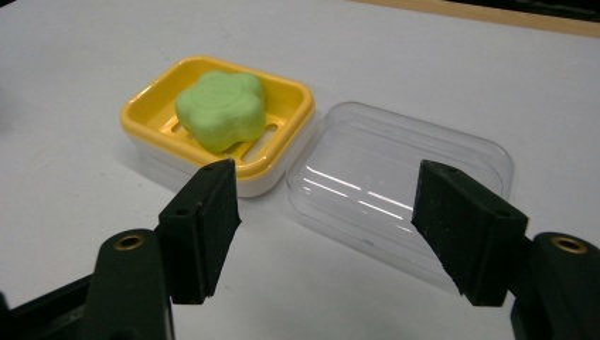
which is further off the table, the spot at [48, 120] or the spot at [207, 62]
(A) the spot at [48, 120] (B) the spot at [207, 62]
(B) the spot at [207, 62]
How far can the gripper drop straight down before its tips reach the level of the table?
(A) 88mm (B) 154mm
(A) 88mm
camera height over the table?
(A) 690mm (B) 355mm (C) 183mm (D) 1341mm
(C) 183mm
